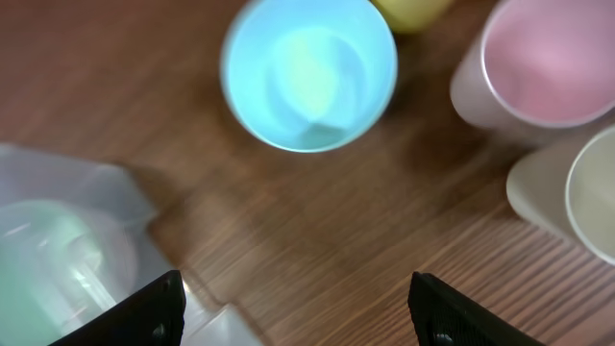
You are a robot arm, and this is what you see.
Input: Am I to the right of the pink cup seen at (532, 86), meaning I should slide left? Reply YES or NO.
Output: NO.
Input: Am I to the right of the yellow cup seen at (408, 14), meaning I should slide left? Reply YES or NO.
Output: NO.
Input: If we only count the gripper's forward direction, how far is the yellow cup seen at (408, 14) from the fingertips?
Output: 187 mm.
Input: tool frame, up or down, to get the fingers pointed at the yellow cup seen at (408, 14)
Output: Up.
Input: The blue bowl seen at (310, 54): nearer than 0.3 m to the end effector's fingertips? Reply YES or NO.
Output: YES.
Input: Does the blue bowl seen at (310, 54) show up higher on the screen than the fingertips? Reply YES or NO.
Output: YES.
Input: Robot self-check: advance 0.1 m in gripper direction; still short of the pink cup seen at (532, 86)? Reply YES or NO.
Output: YES.
